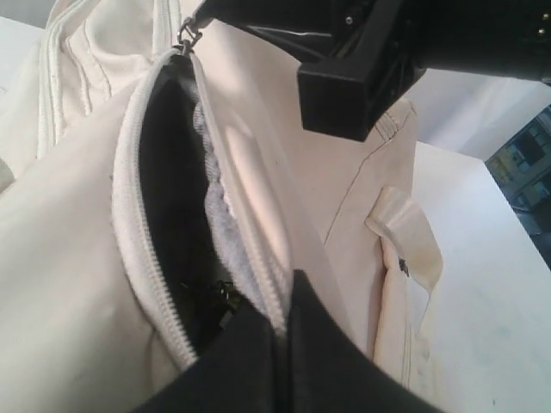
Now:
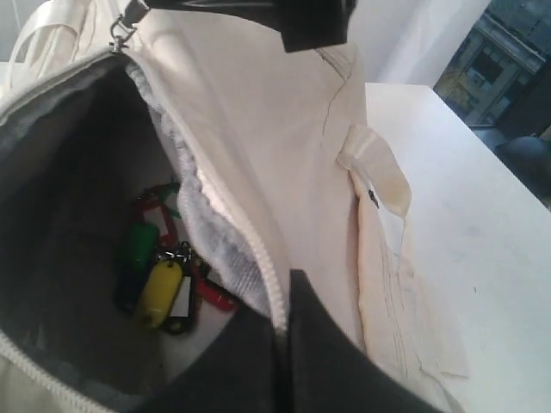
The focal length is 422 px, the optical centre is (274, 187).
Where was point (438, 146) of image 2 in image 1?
[480, 226]
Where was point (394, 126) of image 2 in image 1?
[438, 194]
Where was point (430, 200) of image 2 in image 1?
[463, 284]
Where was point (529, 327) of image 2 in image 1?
out of view
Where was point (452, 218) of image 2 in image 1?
[483, 310]
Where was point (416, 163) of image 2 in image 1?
[454, 239]
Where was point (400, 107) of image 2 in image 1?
[447, 175]
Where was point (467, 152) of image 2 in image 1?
[509, 240]
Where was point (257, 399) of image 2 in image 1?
on the gripper
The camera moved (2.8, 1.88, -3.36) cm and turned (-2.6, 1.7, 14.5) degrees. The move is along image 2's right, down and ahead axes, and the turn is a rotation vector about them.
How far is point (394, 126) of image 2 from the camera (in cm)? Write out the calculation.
In image 1: (438, 194)
Lens distortion: small
Without the rotation = (438, 194) rotated by (2.6, -1.7, -14.5) degrees = (418, 136)
Parallax in x = 418 − 394 = 24 px
Pixels from centre = 418 − 274 = 144 px
Depth = (focal length × move right − pixels from centre × move ahead) ÷ parallax = (422 × 2.8 − 144 × (-3.36)) ÷ 24 = (1181.6 − (-483.84)) ÷ 24 = 1665.44 ÷ 24 = 69.4 cm
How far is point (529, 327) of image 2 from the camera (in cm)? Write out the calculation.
In image 1: out of view, so can't triangulate
Depth ≈ 46.2 cm
